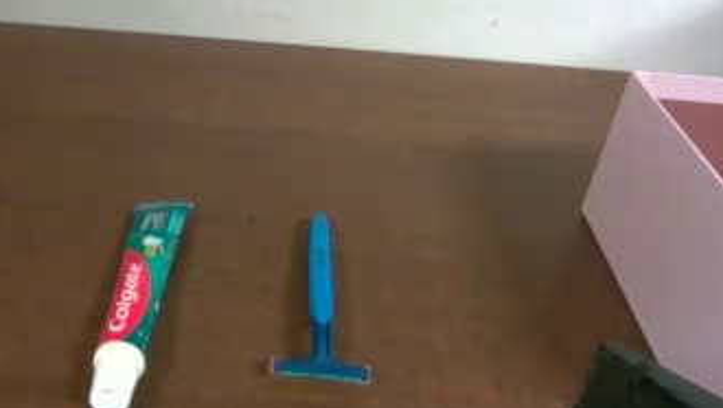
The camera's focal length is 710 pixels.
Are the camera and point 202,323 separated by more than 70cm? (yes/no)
no

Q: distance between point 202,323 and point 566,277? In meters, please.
0.20m

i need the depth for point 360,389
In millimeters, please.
320mm

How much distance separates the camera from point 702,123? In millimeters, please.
422mm

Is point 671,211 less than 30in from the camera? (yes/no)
yes

